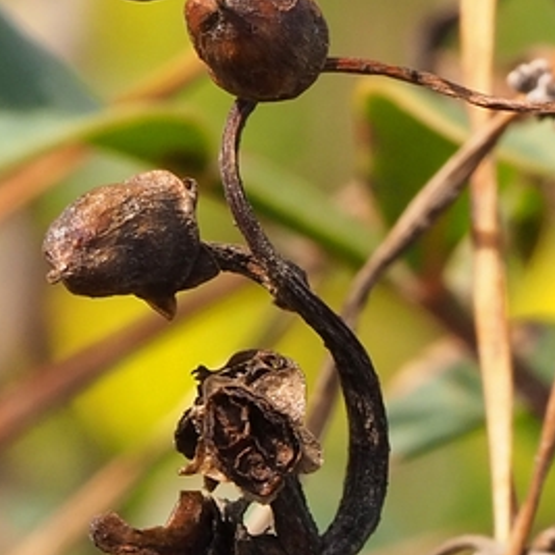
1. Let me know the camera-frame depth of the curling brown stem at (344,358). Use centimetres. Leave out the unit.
11.5
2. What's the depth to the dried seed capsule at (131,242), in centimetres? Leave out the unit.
10.9
